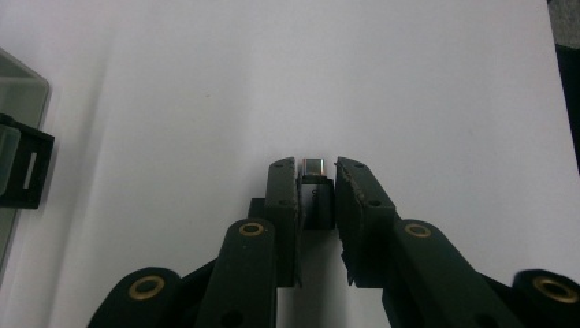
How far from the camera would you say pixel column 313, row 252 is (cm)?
11.1 centimetres
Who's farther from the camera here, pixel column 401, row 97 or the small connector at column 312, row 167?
Pixel column 401, row 97
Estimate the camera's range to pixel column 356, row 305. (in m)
0.107 metres
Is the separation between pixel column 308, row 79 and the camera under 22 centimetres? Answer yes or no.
Yes
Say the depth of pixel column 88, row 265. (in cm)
10.6 centimetres
